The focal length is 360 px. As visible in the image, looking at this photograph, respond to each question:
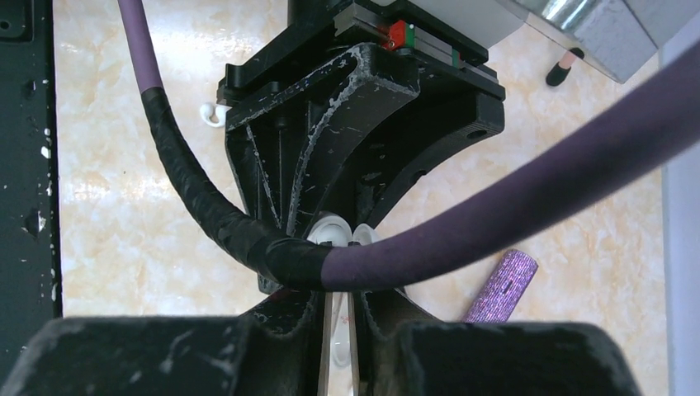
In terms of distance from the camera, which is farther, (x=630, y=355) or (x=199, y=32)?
(x=630, y=355)

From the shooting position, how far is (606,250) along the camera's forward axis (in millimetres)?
456

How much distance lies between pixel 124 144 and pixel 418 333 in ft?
1.224

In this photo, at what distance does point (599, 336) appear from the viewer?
3.4 cm

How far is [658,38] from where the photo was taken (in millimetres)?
77

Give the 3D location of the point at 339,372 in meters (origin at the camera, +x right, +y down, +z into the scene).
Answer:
(-0.011, 0.182, 0.377)

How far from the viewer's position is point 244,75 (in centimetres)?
15.1

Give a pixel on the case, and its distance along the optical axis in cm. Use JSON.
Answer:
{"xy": [330, 228], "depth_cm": 15.6}

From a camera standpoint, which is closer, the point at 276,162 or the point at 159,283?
the point at 276,162

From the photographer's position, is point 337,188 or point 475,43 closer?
point 475,43

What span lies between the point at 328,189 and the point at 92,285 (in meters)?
0.303

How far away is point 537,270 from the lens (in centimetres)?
43.2

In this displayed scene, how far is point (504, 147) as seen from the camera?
1.386ft

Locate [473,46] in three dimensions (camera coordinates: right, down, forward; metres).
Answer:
(0.043, -0.054, 0.124)

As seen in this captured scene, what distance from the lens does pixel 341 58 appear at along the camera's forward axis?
100 mm

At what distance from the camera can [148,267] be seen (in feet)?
1.095

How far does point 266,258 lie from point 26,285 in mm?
367

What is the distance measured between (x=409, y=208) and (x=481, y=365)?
36.6 centimetres
